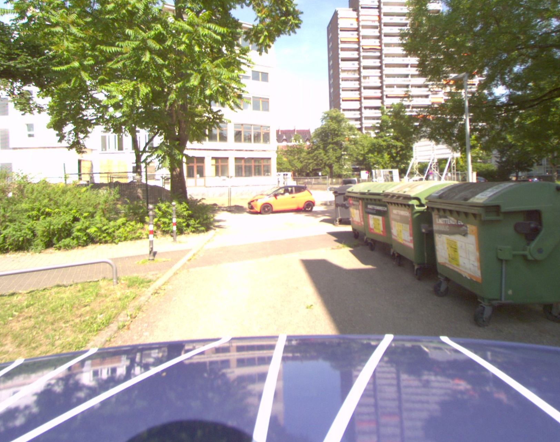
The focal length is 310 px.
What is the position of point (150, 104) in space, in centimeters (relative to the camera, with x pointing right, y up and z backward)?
(-332, 301, -780)

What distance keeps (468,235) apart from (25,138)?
44884 mm

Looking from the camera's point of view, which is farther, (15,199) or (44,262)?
(15,199)

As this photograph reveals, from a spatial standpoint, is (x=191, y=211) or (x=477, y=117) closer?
(x=191, y=211)

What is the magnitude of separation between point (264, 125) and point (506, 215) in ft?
126

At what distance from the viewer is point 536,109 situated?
14067mm

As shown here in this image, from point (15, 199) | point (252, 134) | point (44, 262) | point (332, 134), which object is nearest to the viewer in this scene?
point (44, 262)

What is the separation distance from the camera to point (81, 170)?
4067cm

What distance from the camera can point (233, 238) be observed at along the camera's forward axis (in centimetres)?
984

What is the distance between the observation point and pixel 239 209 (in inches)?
779

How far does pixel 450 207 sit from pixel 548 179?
60394 millimetres

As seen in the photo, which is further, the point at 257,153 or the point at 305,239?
the point at 257,153

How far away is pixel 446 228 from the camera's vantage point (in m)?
3.69

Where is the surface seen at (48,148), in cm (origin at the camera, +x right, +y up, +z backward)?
(-2631, 832, -3527)

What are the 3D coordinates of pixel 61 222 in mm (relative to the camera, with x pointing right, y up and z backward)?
(-5224, -6, -7664)

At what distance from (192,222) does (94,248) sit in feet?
8.44

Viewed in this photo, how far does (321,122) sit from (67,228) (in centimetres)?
4824

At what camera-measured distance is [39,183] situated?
8.25 m

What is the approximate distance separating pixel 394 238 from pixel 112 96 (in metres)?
6.24

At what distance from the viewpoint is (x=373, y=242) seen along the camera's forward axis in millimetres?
6486

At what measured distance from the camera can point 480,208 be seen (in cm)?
324

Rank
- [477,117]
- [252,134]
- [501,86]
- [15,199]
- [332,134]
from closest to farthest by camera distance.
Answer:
[15,199], [501,86], [477,117], [252,134], [332,134]

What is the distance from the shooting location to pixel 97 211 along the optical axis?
8.38 m
